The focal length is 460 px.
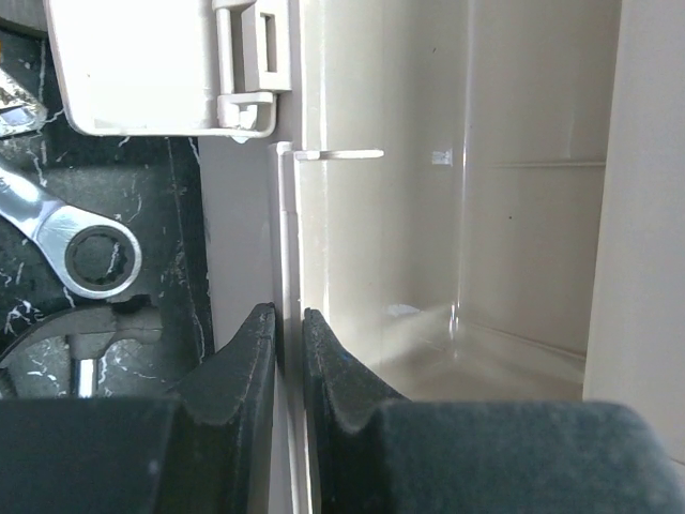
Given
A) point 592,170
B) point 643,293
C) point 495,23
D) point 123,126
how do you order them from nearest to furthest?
point 123,126 < point 643,293 < point 592,170 < point 495,23

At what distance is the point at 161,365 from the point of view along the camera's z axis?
0.22 meters

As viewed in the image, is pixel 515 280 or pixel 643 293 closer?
pixel 643 293

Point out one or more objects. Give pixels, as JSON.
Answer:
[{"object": "ring wrench", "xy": [97, 252]}]

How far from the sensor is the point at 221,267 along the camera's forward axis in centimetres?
18.8

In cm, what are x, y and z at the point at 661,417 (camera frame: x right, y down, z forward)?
(12.1, 6.1, 18.7)

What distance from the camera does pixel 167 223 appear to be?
21.4 centimetres

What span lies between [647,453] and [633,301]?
0.598ft

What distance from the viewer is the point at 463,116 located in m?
0.28

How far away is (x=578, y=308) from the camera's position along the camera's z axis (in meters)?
0.25

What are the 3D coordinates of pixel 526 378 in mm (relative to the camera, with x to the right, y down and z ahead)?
(104, 70, 275)

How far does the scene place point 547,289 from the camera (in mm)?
268

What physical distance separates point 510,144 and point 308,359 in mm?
213

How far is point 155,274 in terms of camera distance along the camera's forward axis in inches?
8.43

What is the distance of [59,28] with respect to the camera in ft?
0.32

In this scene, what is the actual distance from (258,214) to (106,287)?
9.3cm

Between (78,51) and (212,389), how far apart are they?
8.2cm

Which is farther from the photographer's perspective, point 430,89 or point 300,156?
point 430,89
